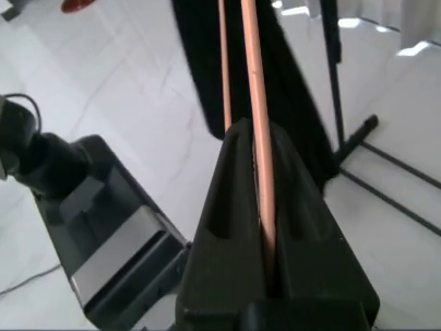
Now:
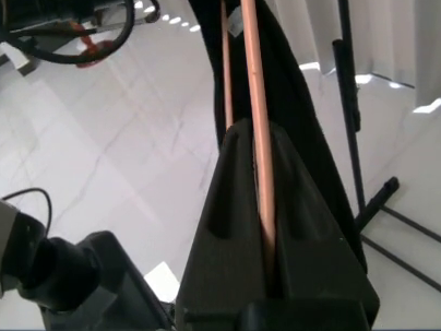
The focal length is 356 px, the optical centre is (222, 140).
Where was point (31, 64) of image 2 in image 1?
[14, 9]
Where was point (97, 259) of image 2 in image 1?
[87, 155]
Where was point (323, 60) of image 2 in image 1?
[312, 3]
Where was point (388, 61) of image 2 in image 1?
[376, 5]
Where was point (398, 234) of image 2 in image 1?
[375, 167]
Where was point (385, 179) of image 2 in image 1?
[365, 117]
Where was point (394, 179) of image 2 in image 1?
[374, 117]
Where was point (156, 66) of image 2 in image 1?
[144, 11]
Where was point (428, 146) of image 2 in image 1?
[409, 87]
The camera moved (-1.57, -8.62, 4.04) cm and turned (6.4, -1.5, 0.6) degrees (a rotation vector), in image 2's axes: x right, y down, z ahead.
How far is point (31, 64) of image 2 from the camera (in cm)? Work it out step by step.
Match in image 1: (14, 9)
Lens distortion: small
With the camera's turn undone = (14, 9) rotated by (-6.4, 1.5, -0.6) degrees = (32, 56)
Parallax in y = 56 − 64 = -8 px, too small to triangulate
Estimated depth ≈ 345.4 cm
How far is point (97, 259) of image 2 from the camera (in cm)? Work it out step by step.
Match in image 1: (87, 155)
Lens distortion: small
With the camera's turn undone = (87, 155) rotated by (-6.4, 1.5, -0.6) degrees = (96, 196)
Parallax in y = 196 − 259 = -63 px
Pixels from centre = 196 − 140 = 56 px
Depth = (focal length × move down − pixels from centre × move ahead) ÷ parallax = (356 × (-8.62) − 56 × 4.04) ÷ (-63) = (-3068.72 − 226.24) ÷ (-63) = -3294.96 ÷ (-63) = 52.3 cm
